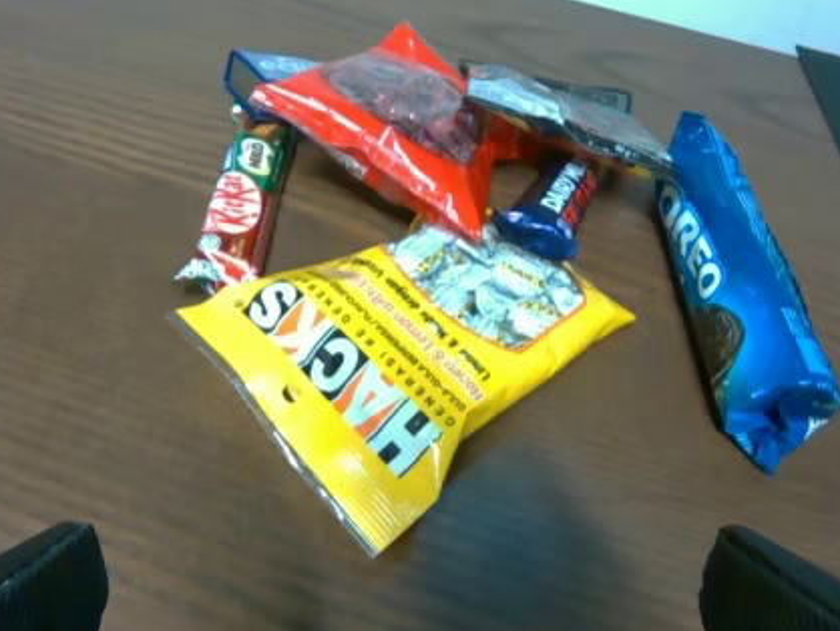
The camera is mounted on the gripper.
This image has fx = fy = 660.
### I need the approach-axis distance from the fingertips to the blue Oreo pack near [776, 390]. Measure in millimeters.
Approximately 141 mm.

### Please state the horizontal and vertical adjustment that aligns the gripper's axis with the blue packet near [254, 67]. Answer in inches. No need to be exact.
Move 3 in left and 2 in up.

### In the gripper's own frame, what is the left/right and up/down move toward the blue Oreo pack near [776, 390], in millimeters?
Move 144 mm right and 57 mm down.

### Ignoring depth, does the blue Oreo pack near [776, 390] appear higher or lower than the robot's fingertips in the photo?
In the photo, the blue Oreo pack near [776, 390] appears higher than the robot's fingertips.

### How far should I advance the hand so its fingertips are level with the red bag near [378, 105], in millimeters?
Approx. 232 mm.

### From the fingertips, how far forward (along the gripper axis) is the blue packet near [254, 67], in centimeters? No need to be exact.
Roughly 27 cm.

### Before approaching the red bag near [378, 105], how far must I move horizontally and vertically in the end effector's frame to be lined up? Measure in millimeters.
The gripper should go 9 mm left and 34 mm up.

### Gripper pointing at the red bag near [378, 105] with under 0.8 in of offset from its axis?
No.

